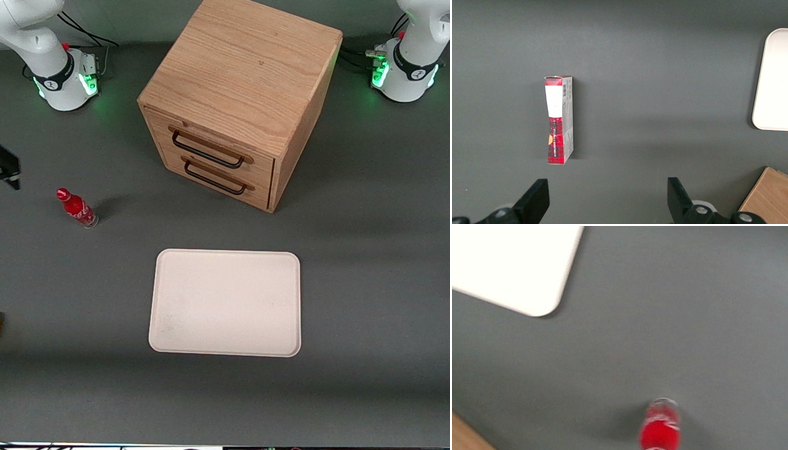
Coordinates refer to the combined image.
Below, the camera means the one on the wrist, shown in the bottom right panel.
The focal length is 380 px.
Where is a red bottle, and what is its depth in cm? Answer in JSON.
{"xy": [658, 439], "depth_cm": 47.3}
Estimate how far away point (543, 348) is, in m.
0.598
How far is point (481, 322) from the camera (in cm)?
59.2
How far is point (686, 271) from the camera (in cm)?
58.4
